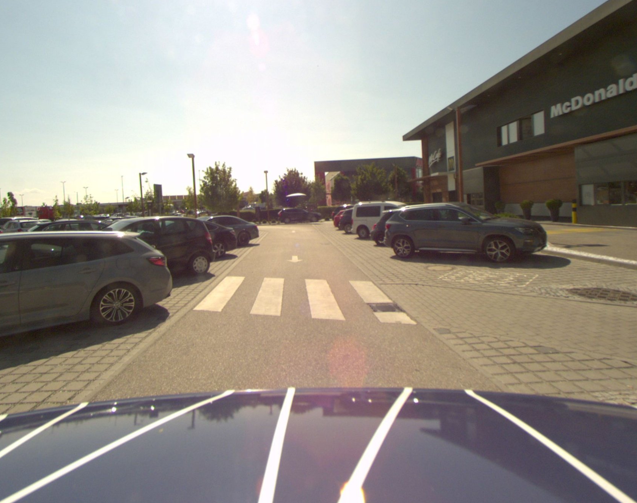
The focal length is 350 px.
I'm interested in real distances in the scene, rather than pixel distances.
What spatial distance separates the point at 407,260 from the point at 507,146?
725 inches

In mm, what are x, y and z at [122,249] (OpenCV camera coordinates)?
(-3068, -29, 5158)

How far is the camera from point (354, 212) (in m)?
17.9

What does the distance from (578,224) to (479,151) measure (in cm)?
1199

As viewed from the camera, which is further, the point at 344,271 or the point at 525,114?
the point at 525,114

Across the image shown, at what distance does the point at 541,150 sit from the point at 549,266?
42.1ft

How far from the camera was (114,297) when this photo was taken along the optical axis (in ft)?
16.1

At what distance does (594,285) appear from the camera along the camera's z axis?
726 cm

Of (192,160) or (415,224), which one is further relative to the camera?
(192,160)

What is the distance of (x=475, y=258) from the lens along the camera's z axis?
34.8 ft

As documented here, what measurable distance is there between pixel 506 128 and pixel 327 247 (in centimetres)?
1804

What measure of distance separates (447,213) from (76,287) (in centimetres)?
896

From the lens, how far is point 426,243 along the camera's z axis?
34.3 feet

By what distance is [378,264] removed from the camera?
10814mm

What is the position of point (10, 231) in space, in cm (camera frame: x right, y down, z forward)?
(-1852, -117, 1927)

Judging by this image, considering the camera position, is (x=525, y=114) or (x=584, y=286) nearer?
(x=584, y=286)

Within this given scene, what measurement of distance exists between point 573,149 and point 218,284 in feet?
64.1

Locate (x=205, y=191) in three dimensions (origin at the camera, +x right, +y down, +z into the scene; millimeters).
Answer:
(-8235, -4327, 24096)

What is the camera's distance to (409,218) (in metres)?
10.8

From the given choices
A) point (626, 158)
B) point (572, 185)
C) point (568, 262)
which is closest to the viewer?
point (568, 262)

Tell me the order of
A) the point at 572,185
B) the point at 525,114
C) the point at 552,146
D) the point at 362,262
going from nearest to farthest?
the point at 362,262 < the point at 552,146 < the point at 572,185 < the point at 525,114

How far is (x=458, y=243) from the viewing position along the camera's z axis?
974 cm

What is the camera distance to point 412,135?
3712 cm
